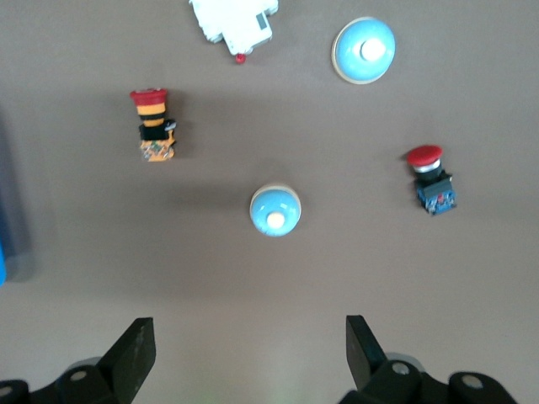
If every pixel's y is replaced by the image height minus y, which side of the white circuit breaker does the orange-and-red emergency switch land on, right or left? Left.
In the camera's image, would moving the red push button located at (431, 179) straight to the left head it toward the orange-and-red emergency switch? Yes.
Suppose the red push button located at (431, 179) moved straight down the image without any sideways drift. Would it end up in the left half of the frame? No.
